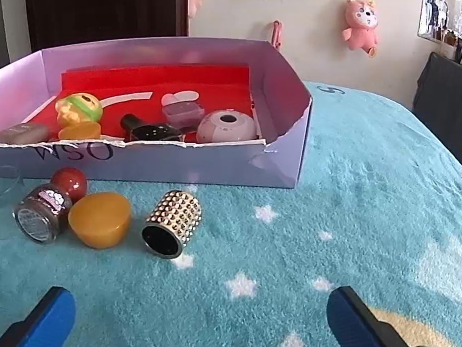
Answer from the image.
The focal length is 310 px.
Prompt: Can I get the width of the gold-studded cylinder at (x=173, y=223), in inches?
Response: 0.9 in.

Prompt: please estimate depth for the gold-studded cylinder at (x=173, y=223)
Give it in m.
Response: 0.150 m.

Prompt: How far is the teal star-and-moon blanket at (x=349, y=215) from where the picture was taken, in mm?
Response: 185 mm.

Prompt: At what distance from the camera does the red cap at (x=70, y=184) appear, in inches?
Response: 7.1 in.

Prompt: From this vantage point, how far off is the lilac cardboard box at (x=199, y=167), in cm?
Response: 19.6 cm.

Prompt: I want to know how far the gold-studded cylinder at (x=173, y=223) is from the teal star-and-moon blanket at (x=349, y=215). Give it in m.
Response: 0.117 m.

